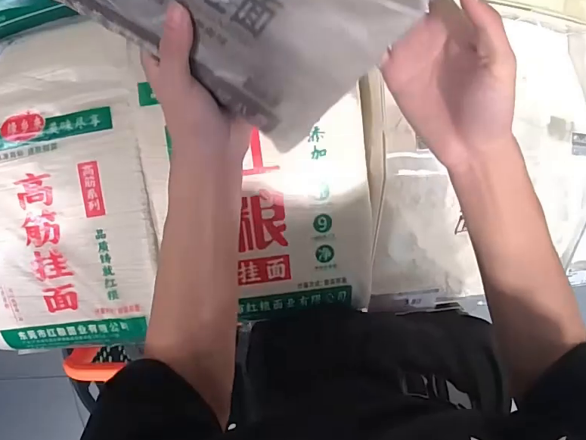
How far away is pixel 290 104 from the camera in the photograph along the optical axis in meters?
0.306

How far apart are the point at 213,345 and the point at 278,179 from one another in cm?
18.8

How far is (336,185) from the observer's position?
1.602 feet

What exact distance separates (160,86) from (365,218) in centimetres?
28.6

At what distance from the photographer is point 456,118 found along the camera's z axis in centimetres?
30.0

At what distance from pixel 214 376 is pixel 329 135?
262mm

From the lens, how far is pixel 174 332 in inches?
14.09

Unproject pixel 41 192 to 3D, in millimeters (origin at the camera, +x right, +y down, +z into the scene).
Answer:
(-268, -37, 450)

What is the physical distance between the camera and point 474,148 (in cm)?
30.4

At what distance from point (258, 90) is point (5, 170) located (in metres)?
0.316

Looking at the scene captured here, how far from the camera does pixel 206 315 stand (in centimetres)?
36.1

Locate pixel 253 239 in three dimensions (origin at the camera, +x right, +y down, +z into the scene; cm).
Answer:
(-4.2, 2.0, 49.2)

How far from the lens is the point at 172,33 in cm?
26.6

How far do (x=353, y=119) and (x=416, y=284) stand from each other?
0.253m

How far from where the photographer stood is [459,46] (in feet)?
0.922

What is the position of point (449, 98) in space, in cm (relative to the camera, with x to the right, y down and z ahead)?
(10.8, -8.5, 30.0)

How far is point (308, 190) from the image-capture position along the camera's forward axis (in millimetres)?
487
